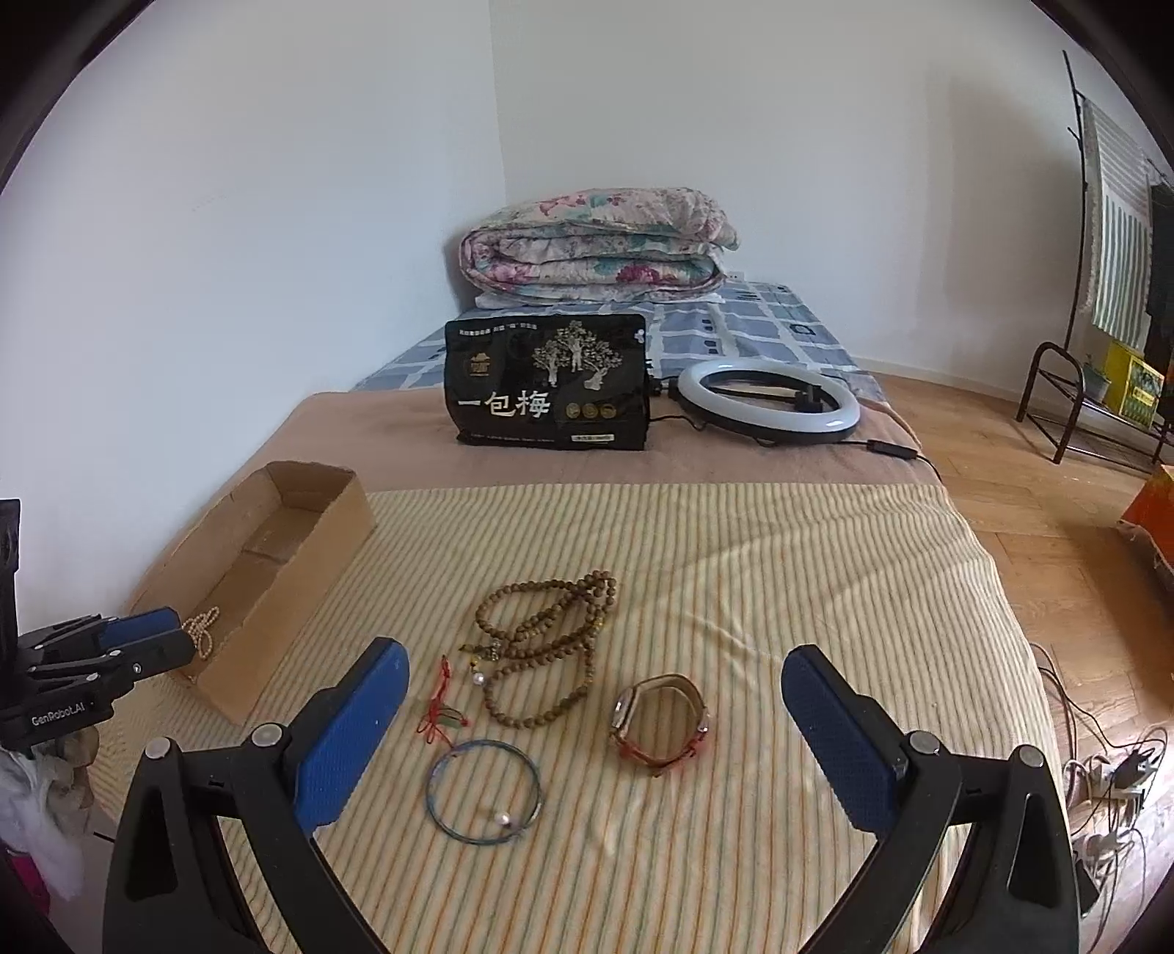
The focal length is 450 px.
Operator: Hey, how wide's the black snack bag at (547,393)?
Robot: 15.3 cm
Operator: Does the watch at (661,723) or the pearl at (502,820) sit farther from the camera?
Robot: the watch
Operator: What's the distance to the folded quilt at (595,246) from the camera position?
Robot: 104.1 cm
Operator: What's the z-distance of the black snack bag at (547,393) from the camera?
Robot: 48.6 cm
